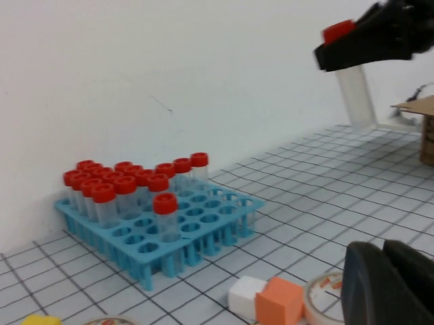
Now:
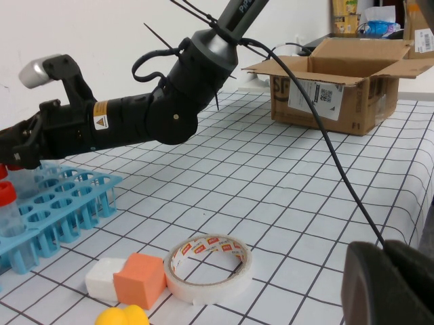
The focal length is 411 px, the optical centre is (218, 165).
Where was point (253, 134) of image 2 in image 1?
[397, 174]
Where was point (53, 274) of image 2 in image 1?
[196, 283]
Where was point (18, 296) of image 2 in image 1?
[166, 297]
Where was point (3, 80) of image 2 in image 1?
[167, 104]
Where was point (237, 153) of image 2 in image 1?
[380, 192]
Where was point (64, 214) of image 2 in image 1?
[211, 229]
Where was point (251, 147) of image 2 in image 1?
[396, 188]
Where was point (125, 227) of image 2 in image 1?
[262, 250]
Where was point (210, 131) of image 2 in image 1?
[349, 166]
